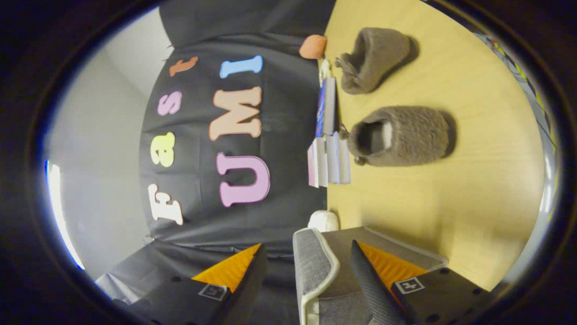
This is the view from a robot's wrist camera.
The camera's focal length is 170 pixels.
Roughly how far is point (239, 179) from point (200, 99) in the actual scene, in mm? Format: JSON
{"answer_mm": 641}

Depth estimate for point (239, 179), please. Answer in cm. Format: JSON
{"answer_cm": 91.8}

